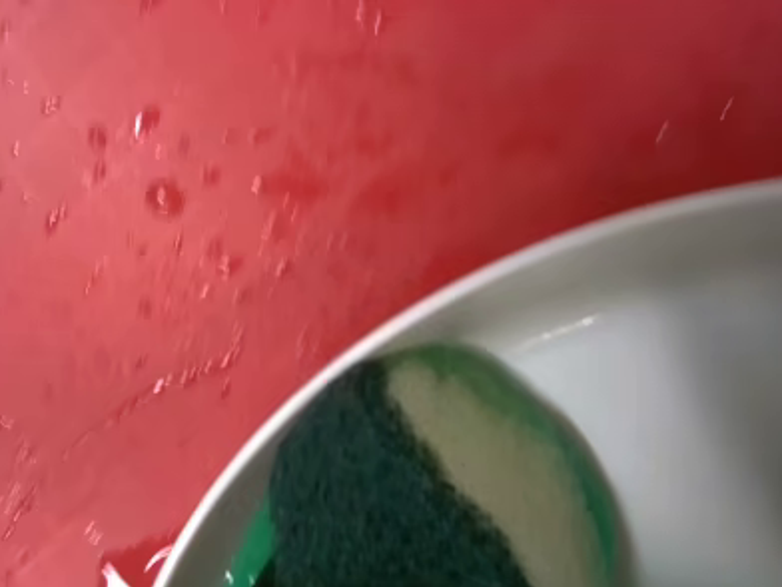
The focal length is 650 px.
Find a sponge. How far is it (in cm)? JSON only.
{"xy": [443, 510], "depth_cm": 8.4}
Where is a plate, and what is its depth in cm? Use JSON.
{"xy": [733, 326], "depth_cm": 8.7}
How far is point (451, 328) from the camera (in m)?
0.088
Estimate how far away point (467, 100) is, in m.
0.092
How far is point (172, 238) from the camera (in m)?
0.101
